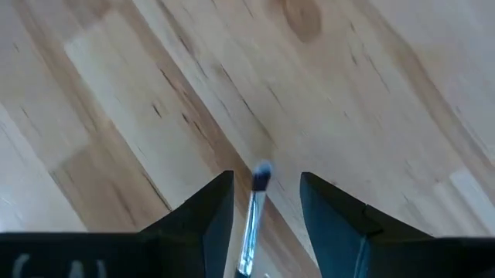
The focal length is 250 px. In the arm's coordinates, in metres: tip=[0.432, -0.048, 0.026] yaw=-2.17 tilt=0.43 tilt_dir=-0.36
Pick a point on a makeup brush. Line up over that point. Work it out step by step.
Makeup brush: pixel (253, 216)
Spot straight below the gripper: (273, 181)
Error right in the image ≈ -0.010 m
Error up in the image ≈ -0.018 m
Image right, in the arm's axes = (cos(yaw), sin(yaw)) = (cos(-2.17), sin(-2.17)) = (-0.564, -0.826)
Image up, in the arm's axes = (-sin(yaw), cos(yaw)) = (0.826, -0.564)
Move = error right · image right + error up · image up = -0.010 · (-0.564, -0.826) + (-0.018) · (0.826, -0.564) = (-0.009, 0.018) m
Target = tip + move = (0.432, -0.048) + (-0.009, 0.018) = (0.423, -0.030) m
Distance to move = √((-0.009)² + 0.018²) = 0.02012 m
Lined up before the move (within 0.02 m)? 0.02012 ≥ 0.02, so no
